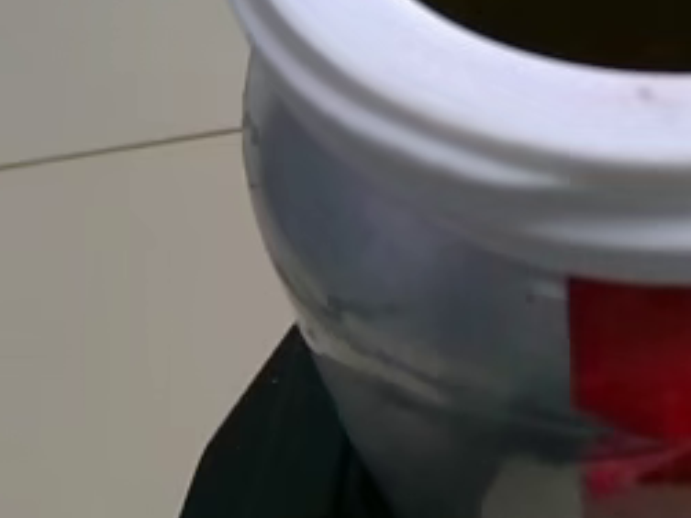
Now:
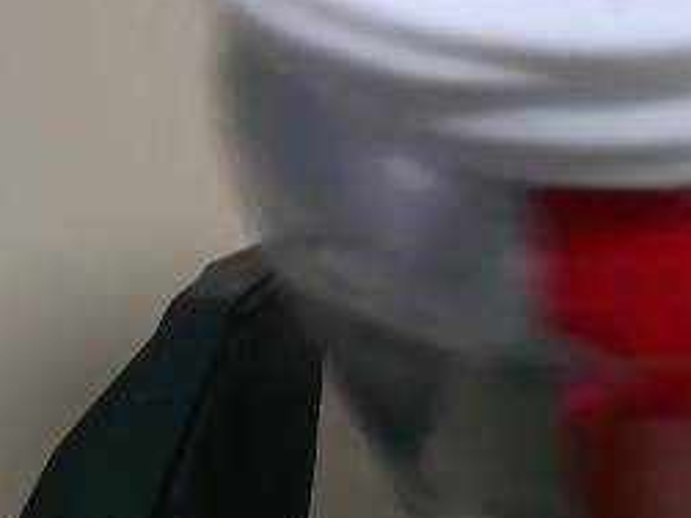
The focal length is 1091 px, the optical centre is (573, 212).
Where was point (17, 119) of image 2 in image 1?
out of view
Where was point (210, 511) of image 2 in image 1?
on the gripper
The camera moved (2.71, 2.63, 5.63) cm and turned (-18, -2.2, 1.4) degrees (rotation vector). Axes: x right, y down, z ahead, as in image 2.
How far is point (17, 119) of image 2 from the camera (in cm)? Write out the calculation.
In image 1: out of view, so can't triangulate
Depth ≈ 19.7 cm
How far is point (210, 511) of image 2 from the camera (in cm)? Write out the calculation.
In image 1: it moves with the camera, so can't triangulate
Depth ≈ 8.5 cm
